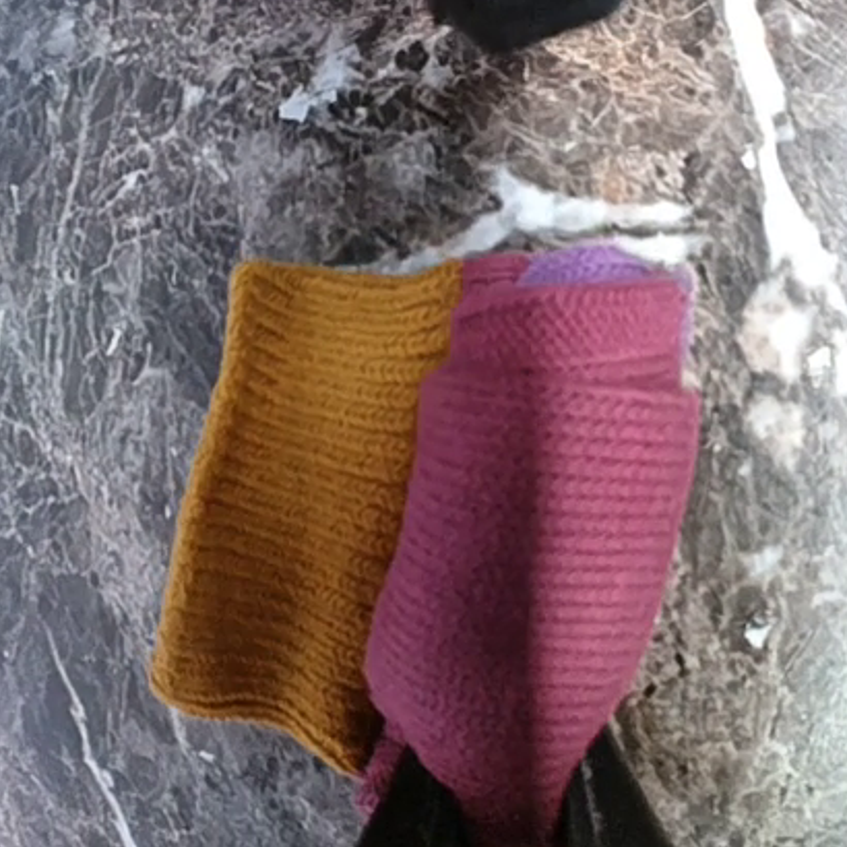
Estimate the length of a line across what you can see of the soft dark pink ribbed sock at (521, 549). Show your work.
Physical size ≈ 2.9 cm
Opposite edges: (404, 525), (663, 579)
Size in pixels = sqrt((663 - 404)^2 + (579 - 525)^2) = 265 px
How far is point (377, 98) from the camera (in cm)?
11.3
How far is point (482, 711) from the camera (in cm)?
6.8
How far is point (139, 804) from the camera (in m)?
0.124
